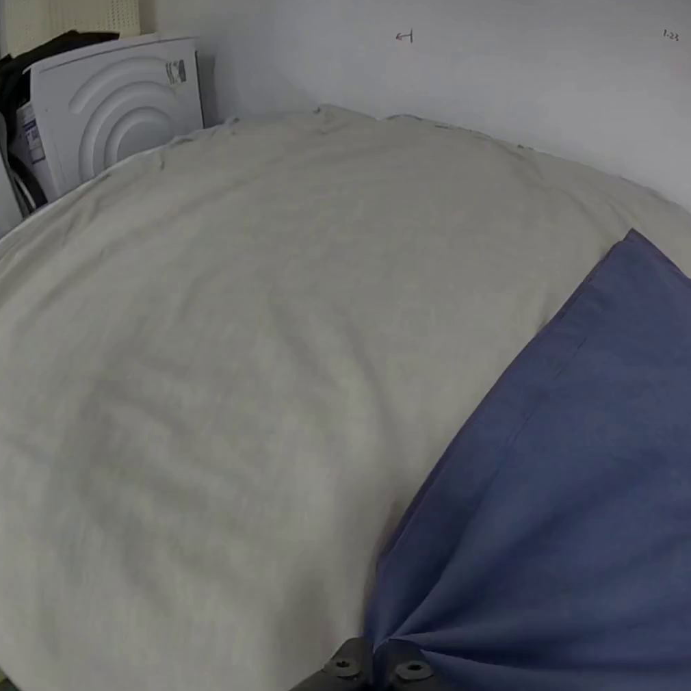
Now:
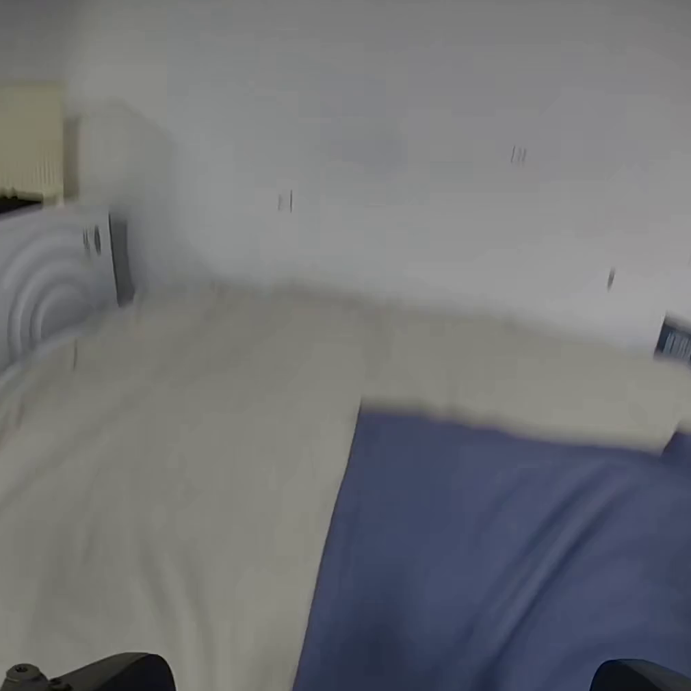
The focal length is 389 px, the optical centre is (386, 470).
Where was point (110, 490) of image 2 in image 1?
[215, 252]
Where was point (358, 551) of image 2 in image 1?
[569, 342]
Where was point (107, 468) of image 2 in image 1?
[210, 235]
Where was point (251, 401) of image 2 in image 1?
[395, 188]
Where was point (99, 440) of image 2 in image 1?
[199, 213]
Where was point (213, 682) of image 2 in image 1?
[382, 482]
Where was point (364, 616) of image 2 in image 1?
[591, 418]
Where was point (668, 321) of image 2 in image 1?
out of view
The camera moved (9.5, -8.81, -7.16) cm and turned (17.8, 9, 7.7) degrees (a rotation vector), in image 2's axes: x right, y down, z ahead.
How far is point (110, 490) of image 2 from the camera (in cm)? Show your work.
In image 1: (215, 252)
Lens distortion: too large to triangulate
Estimated depth ≈ 34.3 cm
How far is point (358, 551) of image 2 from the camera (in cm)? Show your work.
In image 1: (569, 342)
Lens distortion: too large to triangulate
Estimated depth ≈ 32.4 cm
